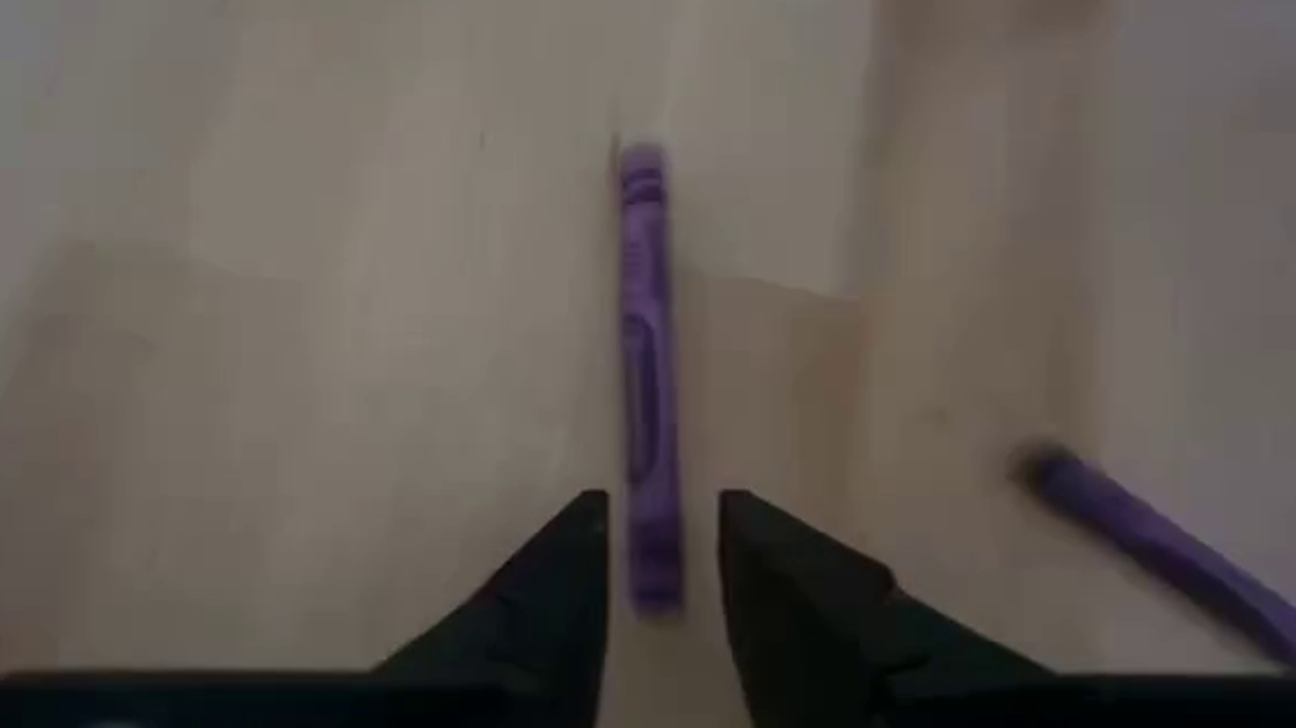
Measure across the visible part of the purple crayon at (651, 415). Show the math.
Physical size ≈ 8.4 cm
Opposite edges: (645, 144), (657, 610)
Apparent size = sqrt((657 - 645)^2 + (610 - 144)^2) = 466 px
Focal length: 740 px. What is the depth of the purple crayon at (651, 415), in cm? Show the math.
Depth = focal length * physical size / apparent size = 740 * 8.4 / 466 = 13.3 cm
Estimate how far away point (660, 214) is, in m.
0.134
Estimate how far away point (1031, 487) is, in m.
0.136
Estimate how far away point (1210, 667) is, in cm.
13.3
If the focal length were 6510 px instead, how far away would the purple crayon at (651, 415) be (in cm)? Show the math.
Depth = focal length * physical size / apparent size = 6510 * 8.4 / 466 = 117.3 cm
